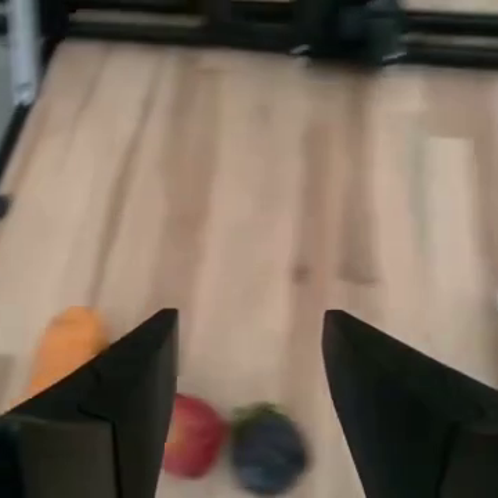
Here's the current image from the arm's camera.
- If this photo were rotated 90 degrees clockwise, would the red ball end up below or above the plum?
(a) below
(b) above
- (b) above
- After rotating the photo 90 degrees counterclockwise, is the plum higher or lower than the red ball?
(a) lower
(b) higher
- (b) higher
